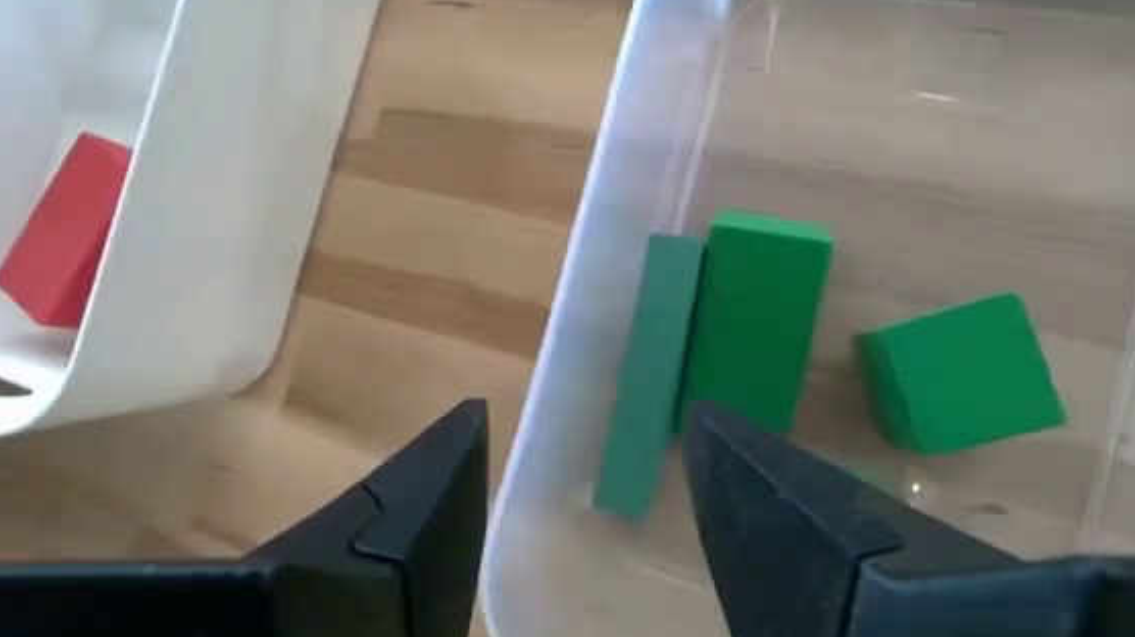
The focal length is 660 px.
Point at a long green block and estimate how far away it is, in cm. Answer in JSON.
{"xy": [766, 252], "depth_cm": 16.9}
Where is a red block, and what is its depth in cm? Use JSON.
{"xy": [50, 266], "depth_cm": 22.3}
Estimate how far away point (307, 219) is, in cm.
22.8
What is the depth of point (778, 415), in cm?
16.7
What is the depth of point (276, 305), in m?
0.224
